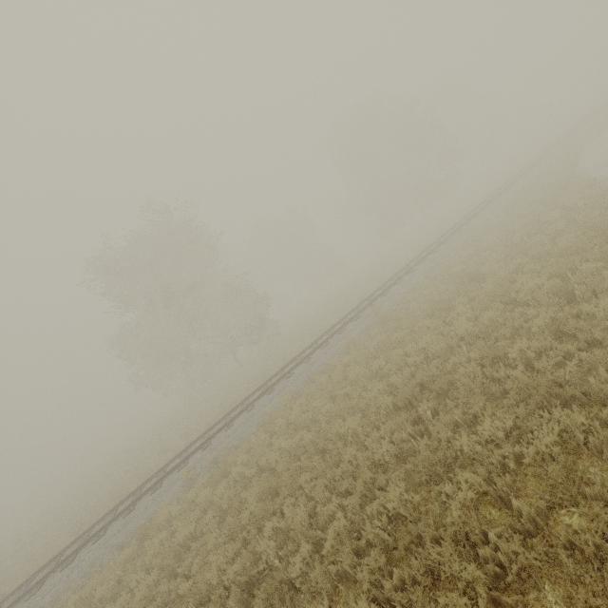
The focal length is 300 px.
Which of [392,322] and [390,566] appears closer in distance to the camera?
[390,566]

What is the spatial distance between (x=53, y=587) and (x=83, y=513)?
33.1 feet

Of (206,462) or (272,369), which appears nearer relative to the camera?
(206,462)

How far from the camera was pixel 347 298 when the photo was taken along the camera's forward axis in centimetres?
2814

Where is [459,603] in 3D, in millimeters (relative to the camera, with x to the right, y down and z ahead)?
(1703, 3287, 3334)

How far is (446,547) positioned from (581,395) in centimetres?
321

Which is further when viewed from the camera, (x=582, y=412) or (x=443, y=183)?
(x=443, y=183)

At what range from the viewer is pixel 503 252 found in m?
12.7

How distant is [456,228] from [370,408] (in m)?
17.0

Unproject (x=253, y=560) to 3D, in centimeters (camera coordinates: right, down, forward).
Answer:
(-102, 518, 612)

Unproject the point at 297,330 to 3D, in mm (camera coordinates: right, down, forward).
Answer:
(-600, 2538, 29531)

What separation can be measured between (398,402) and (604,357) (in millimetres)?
3937

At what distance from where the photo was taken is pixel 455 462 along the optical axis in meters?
5.52

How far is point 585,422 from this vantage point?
4062mm

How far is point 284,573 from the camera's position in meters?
5.53

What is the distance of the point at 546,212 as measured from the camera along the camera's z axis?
530 inches

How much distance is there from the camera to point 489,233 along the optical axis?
1633 centimetres

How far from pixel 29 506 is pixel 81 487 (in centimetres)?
2016

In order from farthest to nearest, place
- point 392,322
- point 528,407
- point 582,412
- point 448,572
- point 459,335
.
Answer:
point 392,322, point 459,335, point 528,407, point 582,412, point 448,572

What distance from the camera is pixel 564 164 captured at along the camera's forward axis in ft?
61.8

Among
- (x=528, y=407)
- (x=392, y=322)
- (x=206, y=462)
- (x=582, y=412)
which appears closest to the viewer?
(x=582, y=412)
